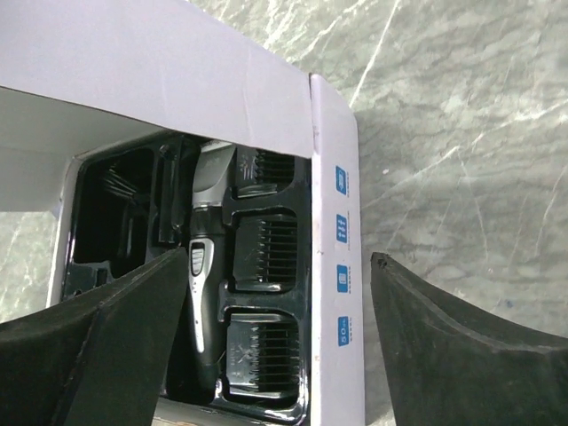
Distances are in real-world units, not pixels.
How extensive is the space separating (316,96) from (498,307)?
0.503 ft

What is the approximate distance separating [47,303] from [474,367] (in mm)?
366

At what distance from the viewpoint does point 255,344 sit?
22.5 centimetres

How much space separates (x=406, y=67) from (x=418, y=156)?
0.213 feet

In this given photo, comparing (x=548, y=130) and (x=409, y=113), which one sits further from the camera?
(x=409, y=113)

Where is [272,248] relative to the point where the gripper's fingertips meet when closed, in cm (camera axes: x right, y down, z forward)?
(-0.4, 0.4, 8.2)

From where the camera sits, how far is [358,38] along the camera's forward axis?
0.287m

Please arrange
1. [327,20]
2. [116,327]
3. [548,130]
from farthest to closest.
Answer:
1. [327,20]
2. [548,130]
3. [116,327]

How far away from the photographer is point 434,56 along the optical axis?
250mm

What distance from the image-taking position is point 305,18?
0.319 meters

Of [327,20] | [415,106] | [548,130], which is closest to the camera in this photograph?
[548,130]

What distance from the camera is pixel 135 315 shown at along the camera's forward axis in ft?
0.338

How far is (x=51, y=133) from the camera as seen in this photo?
0.309 meters

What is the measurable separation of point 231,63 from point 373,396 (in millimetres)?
203

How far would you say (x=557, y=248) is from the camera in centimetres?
19.4

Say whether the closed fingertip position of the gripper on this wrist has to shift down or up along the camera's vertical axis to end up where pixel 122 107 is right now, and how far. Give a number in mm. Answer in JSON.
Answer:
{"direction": "up", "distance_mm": 50}

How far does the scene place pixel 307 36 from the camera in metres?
0.314

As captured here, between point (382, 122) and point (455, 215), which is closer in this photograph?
point (455, 215)

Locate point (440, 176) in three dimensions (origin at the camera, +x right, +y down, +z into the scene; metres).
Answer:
(0.096, -0.023, 0.234)

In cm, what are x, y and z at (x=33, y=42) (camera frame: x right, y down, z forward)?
(-6.5, -4.4, 9.9)

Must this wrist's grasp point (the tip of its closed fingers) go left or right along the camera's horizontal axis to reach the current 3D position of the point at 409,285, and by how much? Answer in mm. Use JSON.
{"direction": "right", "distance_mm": 38}

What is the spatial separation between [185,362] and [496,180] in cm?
22.4

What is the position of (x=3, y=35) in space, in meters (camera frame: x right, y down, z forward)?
(-0.068, -0.043, 0.094)

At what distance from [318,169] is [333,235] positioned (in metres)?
0.038

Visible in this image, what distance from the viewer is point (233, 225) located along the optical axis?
25.4 cm

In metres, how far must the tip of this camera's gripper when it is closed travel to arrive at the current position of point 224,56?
0.086

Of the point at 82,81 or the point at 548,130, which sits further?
the point at 548,130
